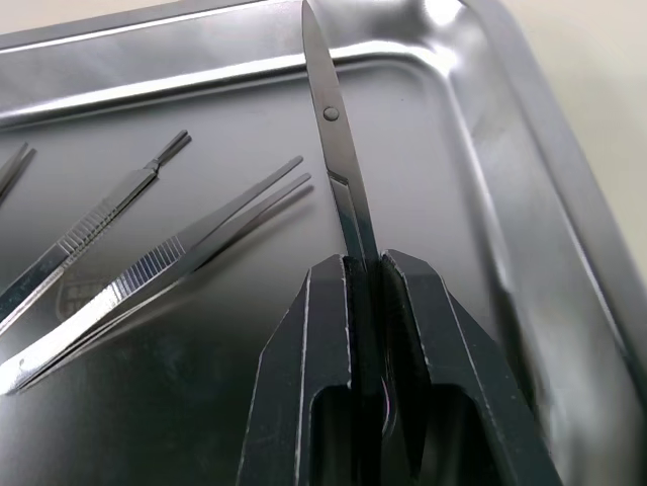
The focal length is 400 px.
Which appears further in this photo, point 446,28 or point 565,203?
point 446,28

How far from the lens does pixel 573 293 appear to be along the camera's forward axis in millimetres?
92

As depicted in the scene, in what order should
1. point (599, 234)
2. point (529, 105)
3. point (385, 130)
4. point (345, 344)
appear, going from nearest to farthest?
point (345, 344) < point (599, 234) < point (529, 105) < point (385, 130)

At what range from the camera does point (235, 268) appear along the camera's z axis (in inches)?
4.54

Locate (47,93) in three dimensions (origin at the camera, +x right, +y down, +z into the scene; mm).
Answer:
(-108, -57, 153)

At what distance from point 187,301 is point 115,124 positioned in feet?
0.274

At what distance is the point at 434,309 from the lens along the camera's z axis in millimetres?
70

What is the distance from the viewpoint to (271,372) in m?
0.061

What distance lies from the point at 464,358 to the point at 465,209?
65mm

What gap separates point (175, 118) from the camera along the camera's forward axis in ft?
0.482

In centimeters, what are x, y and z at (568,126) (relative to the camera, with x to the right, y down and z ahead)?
(6.6, -3.1, 10.6)

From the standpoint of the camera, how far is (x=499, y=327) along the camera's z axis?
0.331ft

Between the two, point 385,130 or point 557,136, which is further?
point 385,130

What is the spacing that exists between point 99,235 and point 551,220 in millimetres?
133

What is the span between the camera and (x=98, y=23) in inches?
5.54

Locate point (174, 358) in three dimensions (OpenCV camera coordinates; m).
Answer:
(-0.040, 0.032, 0.105)

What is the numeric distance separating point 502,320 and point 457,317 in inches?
1.62

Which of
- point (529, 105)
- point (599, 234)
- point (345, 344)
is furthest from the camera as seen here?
point (529, 105)

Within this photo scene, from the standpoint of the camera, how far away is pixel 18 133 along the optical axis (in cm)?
15.6

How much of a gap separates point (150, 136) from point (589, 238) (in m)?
0.142

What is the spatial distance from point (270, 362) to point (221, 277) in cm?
5.7

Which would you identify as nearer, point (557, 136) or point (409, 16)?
point (557, 136)

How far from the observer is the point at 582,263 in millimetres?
90
